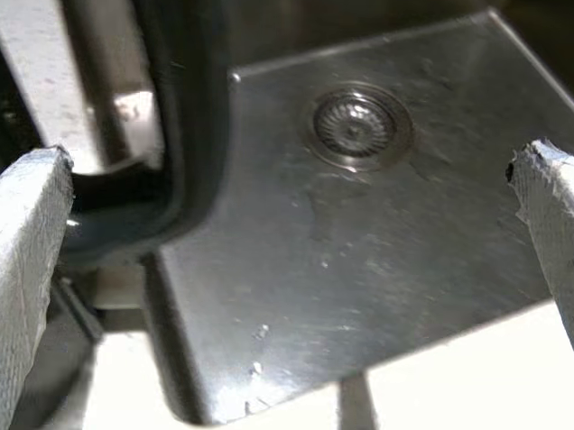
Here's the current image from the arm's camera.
Along the camera's optical axis, how much farther is the spot at pixel 493,51 than the spot at pixel 485,392 (centimetres)? -> approximately 43.9 centimeters
Roughly how far is the drain @ 360,124 from the spot at pixel 122,49 in the actual scene (centimetres)? -> approximately 25.4 centimeters
farther from camera: the spot at pixel 426,426 or the drain @ 360,124? -> the drain @ 360,124
i need the depth for the spot at pixel 122,49
(in centimetres) -> approximately 55.1 centimeters
In this photo, does the spot at pixel 316,8 lie less than 100 centimeters from the point the shot was taken from? True or false? -> true
